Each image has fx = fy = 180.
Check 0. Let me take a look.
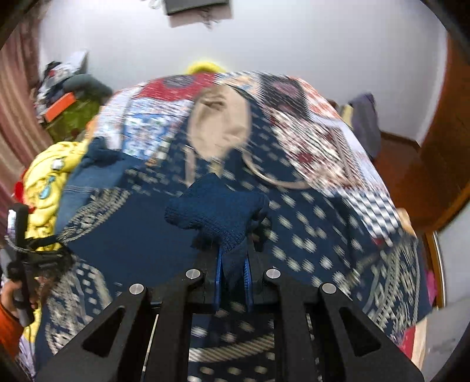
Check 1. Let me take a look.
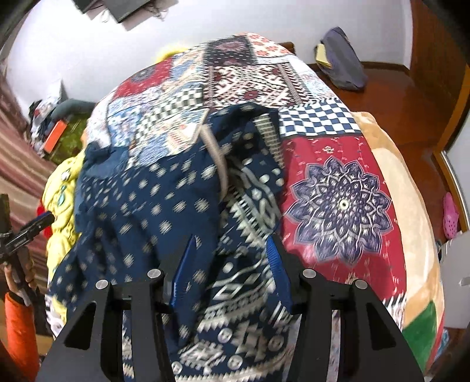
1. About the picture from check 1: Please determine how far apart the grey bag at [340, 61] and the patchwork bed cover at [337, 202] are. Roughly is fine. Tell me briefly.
Looks like 1253 mm.
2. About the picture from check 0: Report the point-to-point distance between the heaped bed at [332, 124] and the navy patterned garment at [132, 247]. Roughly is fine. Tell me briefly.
Around 524 mm, point to point.
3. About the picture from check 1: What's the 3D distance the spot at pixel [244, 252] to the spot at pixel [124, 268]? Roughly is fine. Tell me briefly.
121 mm
